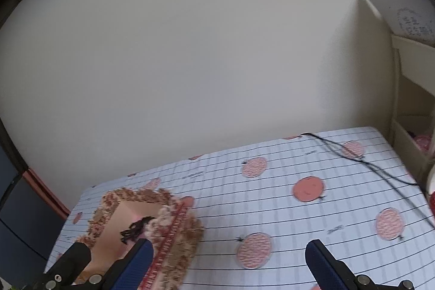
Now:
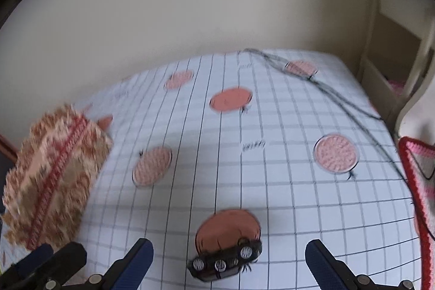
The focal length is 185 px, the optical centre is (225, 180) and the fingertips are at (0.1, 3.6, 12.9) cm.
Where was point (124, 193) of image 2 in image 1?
[232, 275]
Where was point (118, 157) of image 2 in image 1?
[215, 241]
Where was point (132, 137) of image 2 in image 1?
[225, 223]
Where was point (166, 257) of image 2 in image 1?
out of view
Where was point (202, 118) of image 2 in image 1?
[290, 208]
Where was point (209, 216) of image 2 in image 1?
[312, 286]
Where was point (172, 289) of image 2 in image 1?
out of view
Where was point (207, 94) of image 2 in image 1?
[287, 185]
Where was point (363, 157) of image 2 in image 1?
[407, 222]
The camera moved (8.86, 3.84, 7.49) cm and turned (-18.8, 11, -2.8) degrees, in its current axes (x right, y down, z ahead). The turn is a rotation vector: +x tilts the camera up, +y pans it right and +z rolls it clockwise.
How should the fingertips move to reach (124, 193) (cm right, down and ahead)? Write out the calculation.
Match in image 1: (232, 275)
Lens distortion: too large to triangulate
Depth by eye ≈ 22.8 cm
Right of the camera ≈ -13.9 cm
Down from the camera ≈ 1.9 cm
From the fingertips = (right, down, depth) - fingertips = (-13.9, 1.9, 22.8) - (0.1, 3.6, 12.9) = (-14.0, -1.7, 9.9) cm
Between the fingers? no
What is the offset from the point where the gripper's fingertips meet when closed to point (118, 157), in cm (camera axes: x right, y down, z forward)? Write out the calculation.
Match in image 1: (215, 241)
Lens distortion: too large to triangulate
Depth by eye ≈ 26.8 cm
Right of the camera ≈ -17.7 cm
Down from the camera ≈ -3.8 cm
From the fingertips = (right, down, depth) - fingertips = (-17.7, -3.8, 26.8) - (0.1, 3.6, 12.9) = (-17.8, -7.4, 13.9) cm
Between the fingers? no
